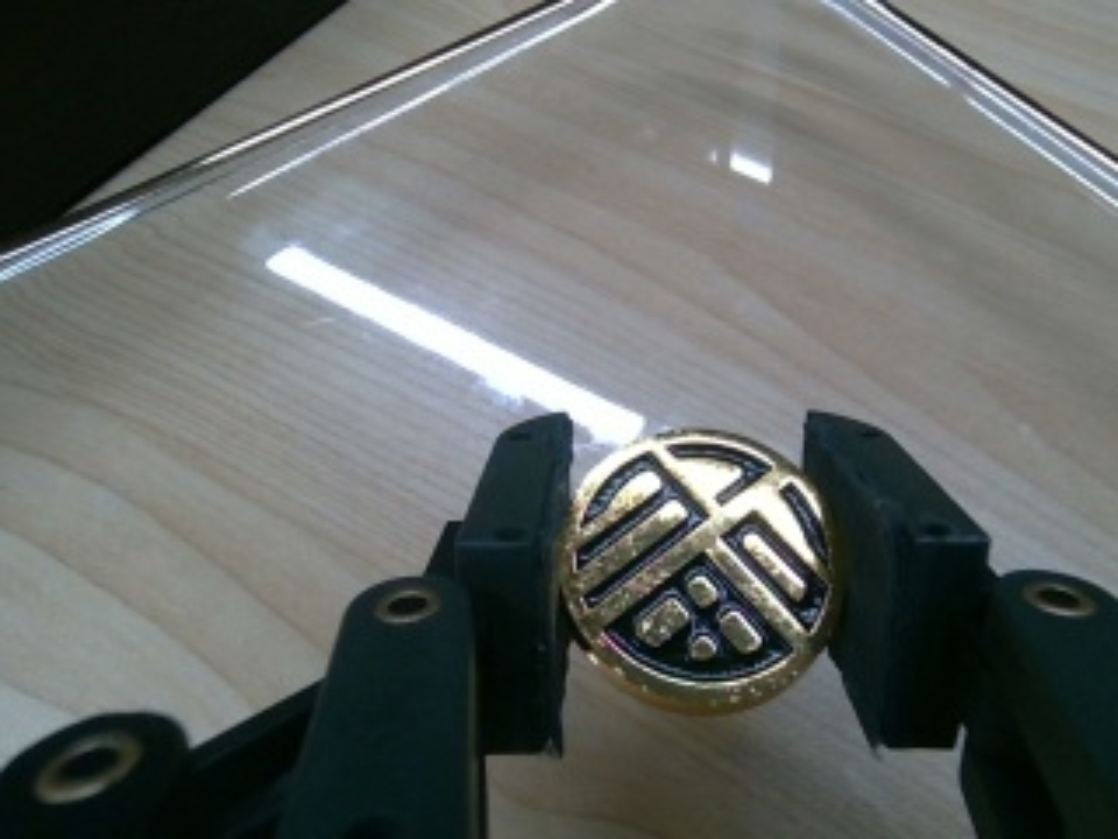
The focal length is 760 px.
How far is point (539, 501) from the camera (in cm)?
7.9
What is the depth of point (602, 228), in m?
0.18
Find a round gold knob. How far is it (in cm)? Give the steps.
Location: (693, 547)
Edges: (698, 431), (698, 711)
Apparent size = 711 - 431 = 280 px
Real size ≈ 3.1 cm
Depth = focal length × real size / apparent size = 760 × 3.1 / 280 = 8.4 cm
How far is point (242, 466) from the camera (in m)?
0.14
